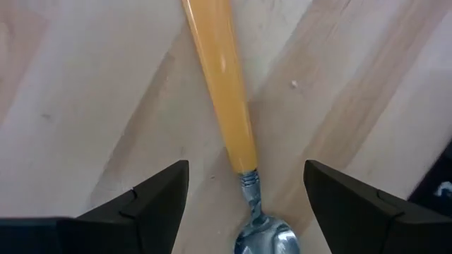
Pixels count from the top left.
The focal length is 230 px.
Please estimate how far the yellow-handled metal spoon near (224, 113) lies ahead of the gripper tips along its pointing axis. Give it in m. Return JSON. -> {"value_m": 0.007}
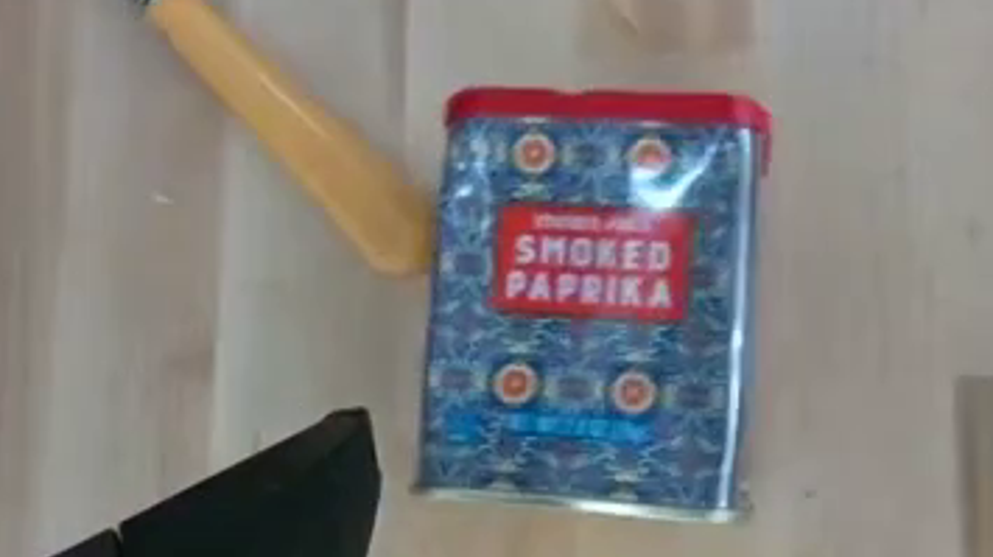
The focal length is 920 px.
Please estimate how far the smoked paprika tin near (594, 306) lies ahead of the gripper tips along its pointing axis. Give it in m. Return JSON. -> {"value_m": 0.065}
